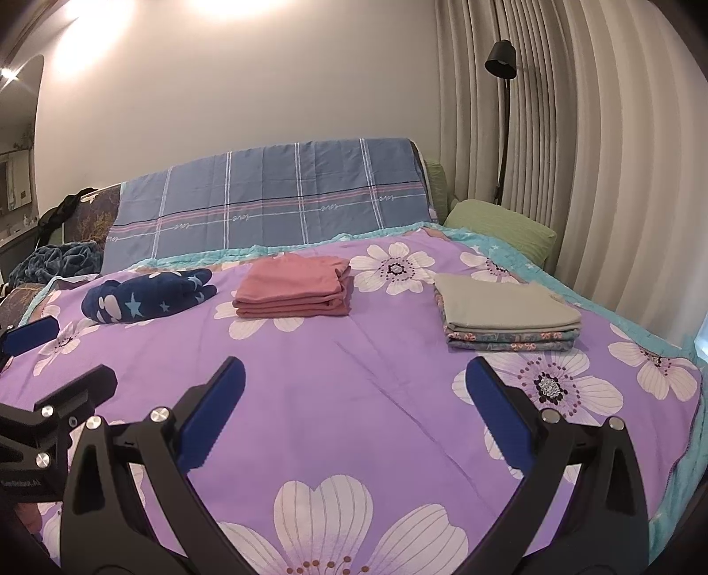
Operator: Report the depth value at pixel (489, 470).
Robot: 18.8 cm
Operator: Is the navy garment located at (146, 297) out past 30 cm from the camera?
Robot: yes
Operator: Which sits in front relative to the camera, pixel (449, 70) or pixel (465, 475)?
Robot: pixel (465, 475)
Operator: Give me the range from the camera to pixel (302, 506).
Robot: 18.0 cm
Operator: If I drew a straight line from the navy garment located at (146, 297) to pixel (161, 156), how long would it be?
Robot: 101.3 cm
